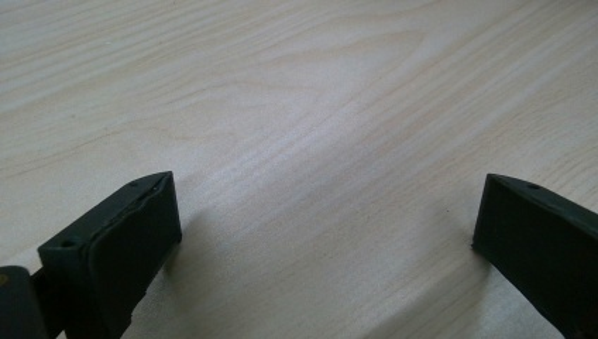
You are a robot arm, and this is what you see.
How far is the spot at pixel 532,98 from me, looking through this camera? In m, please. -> 0.120 m
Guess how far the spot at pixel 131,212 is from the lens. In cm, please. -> 6.6 cm
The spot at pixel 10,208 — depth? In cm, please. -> 10.1 cm
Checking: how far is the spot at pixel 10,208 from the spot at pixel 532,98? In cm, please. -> 19.3 cm
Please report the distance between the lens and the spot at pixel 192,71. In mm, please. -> 127 mm
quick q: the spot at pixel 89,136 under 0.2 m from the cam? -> Yes
